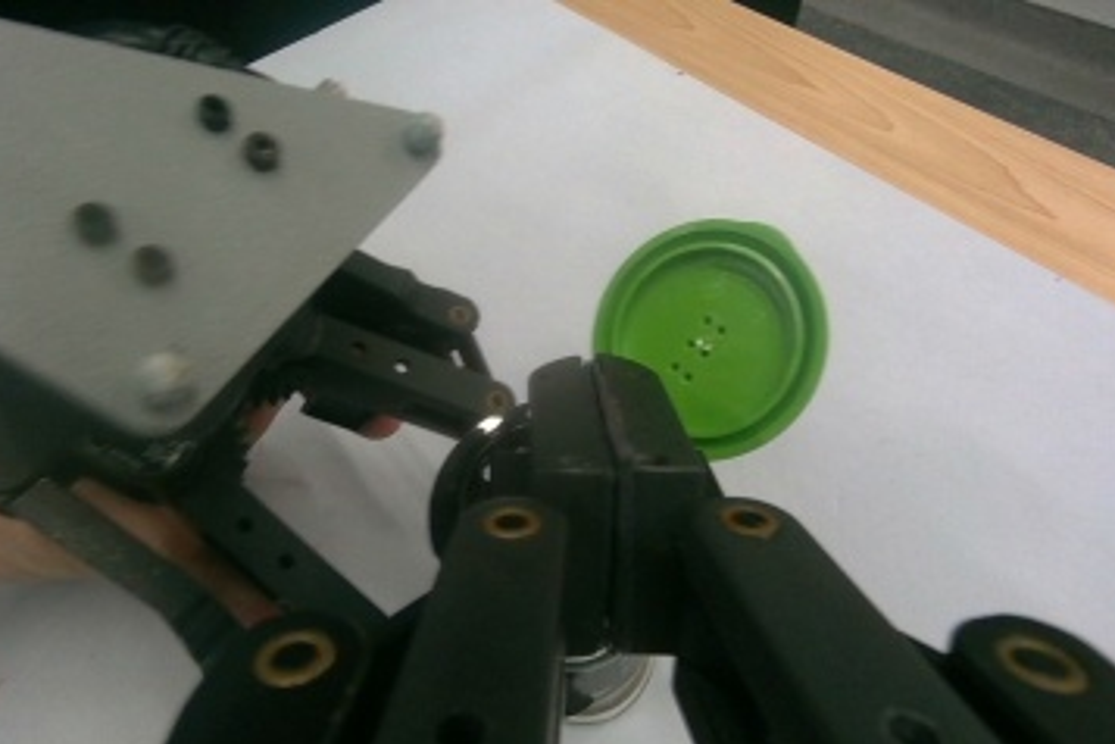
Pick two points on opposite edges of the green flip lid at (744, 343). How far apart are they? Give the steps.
Real size ≈ 3.9 cm
Edge pixels: (641, 248), (806, 401)
Apparent size = √((806 - 641)² + (401 - 248)²) = 225 px
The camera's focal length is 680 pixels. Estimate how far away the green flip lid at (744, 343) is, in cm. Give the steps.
Distance = focal length · real size / apparent size = 680 · 3.9 / 225 = 11.8 cm
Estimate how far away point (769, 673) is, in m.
0.064
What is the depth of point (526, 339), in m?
0.266
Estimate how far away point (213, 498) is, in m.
0.101
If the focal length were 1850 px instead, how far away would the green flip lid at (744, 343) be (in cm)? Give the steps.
Distance = focal length · real size / apparent size = 1850 · 3.9 / 225 = 32.1 cm
